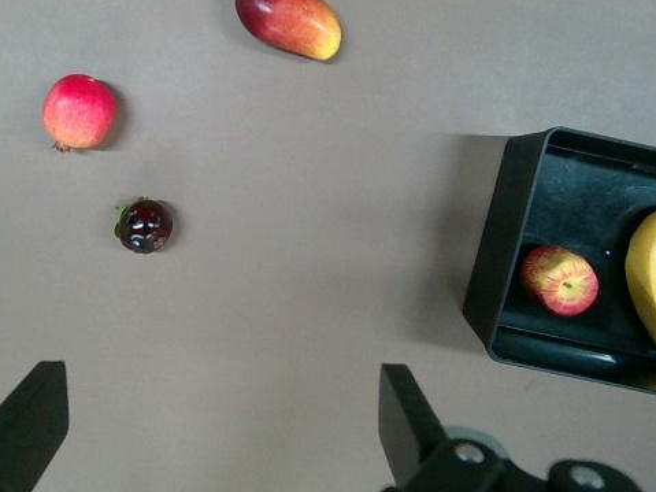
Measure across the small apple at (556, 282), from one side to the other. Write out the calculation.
Actual span: about 6.2 cm
Opposite edges: (541, 301), (578, 255)
Span in pixels = sqrt((578 - 541)^2 + (301 - 255)^2) = 59 px
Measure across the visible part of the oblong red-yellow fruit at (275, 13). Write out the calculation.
Actual span: about 11.7 cm
Opposite edges: (236, 0), (341, 35)
Span in pixels = sqrt((341 - 236)^2 + (35 - 0)^2) = 111 px
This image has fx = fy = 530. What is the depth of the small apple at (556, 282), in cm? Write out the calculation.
Depth = focal length * actual span / span in pixels = 530 * 6.2 / 59 = 55.7 cm
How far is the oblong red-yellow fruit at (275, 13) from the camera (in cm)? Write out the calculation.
Depth = focal length * actual span / span in pixels = 530 * 11.7 / 111 = 55.9 cm
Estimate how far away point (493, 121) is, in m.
0.61
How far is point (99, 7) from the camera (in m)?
0.60
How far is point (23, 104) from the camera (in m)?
0.62
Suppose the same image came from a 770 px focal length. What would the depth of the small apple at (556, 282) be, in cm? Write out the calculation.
Depth = focal length * actual span / span in pixels = 770 * 6.2 / 59 = 80.9 cm
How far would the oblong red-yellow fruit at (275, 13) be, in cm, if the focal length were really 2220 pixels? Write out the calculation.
Depth = focal length * actual span / span in pixels = 2220 * 11.7 / 111 = 234.0 cm
